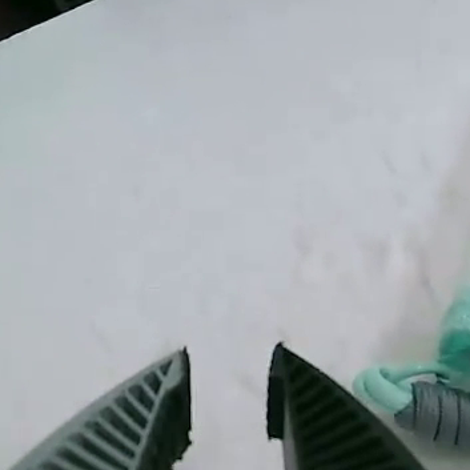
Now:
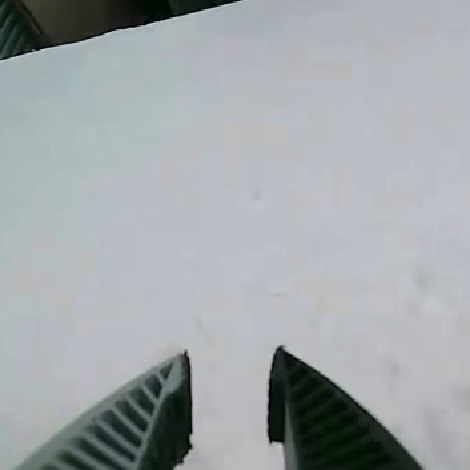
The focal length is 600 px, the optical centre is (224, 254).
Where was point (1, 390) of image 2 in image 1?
out of view
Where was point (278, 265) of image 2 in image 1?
[168, 255]
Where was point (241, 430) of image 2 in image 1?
hidden
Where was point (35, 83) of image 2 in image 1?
out of view
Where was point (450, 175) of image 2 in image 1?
[318, 136]
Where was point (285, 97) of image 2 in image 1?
[155, 87]
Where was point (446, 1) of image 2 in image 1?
out of view
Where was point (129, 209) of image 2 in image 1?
[16, 227]
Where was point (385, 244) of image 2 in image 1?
[265, 214]
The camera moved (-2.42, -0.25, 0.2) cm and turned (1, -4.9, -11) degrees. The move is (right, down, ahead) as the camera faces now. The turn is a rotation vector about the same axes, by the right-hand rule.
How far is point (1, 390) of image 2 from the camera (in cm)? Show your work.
In image 1: out of view, so can't triangulate
Depth ≈ 23.8 cm
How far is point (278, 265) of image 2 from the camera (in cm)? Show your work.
In image 1: (168, 255)
Lens distortion: small
With the camera's turn undone = (168, 255) rotated by (-1, 4.9, 11) degrees = (219, 260)
Shift in x = 219 - 278 = -59 px
Pixels from centre = 219 - 224 = -5 px
Depth = (focal length · move right - pixels from centre · move ahead) / shift = (600 · (-2.42) - (-5) · 0.2) / (-59) = (-1452 - (-1)) / (-59) = -1451 / (-59) = 24.6 cm
